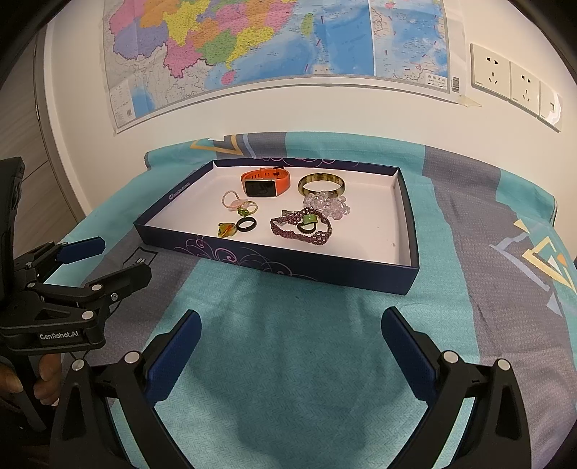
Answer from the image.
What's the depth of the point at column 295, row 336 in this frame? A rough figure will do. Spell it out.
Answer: fourteen centimetres
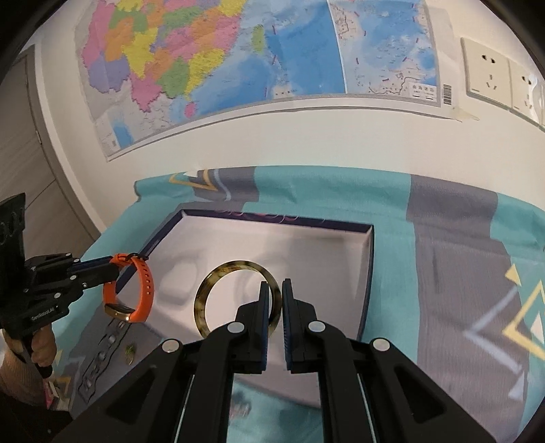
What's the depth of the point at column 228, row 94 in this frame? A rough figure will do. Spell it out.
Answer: twenty-eight centimetres
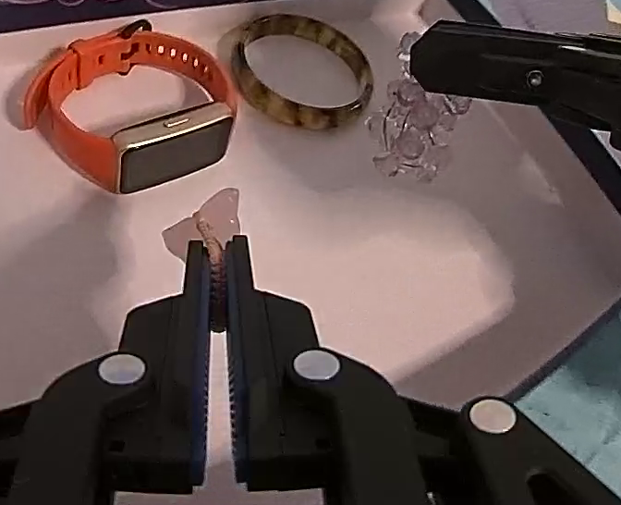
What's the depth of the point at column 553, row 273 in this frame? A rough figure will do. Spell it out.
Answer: twenty-three centimetres
